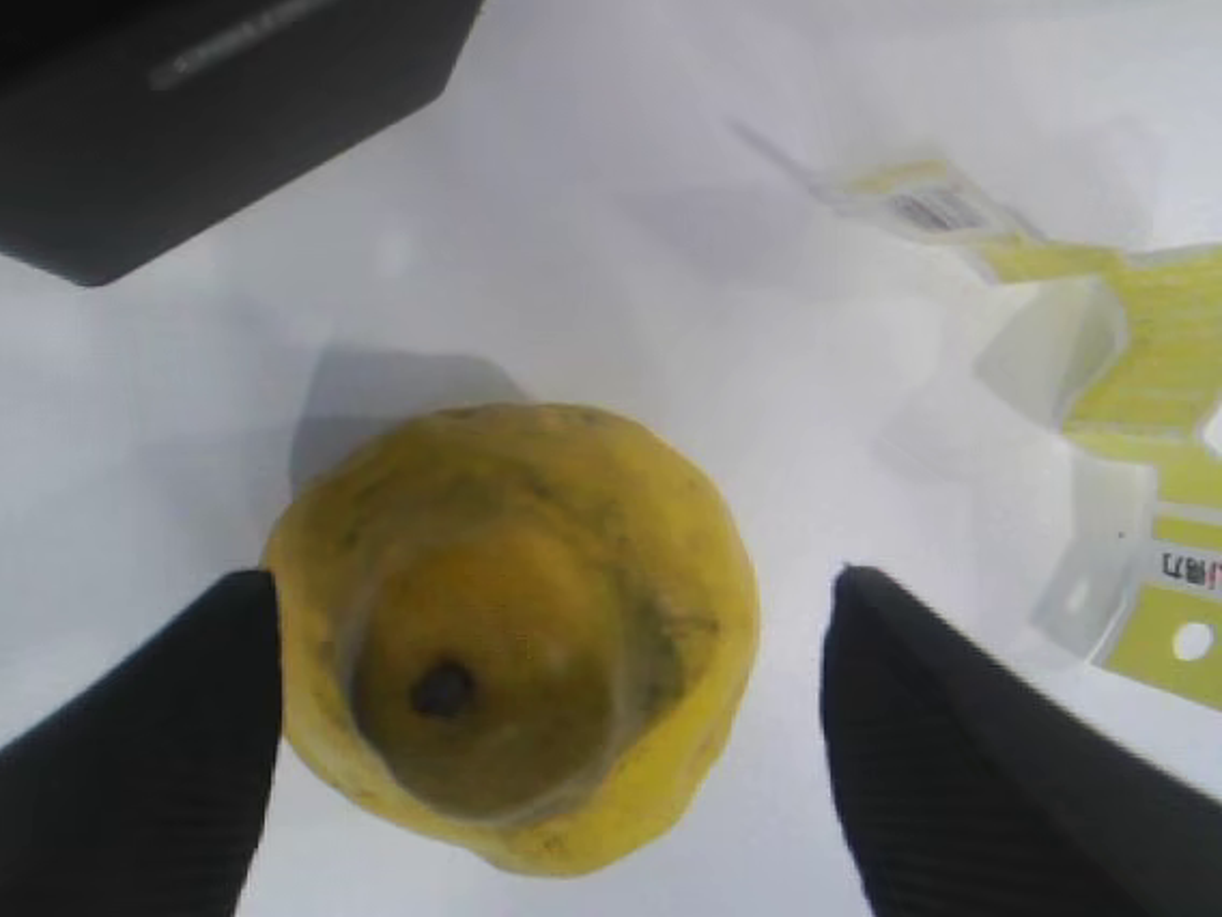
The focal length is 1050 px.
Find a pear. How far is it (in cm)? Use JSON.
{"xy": [523, 638], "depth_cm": 10.8}
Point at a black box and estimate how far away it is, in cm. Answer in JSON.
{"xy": [171, 59], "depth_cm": 9.7}
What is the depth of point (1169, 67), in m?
0.22
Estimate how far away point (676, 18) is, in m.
0.20
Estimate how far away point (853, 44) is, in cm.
20.8
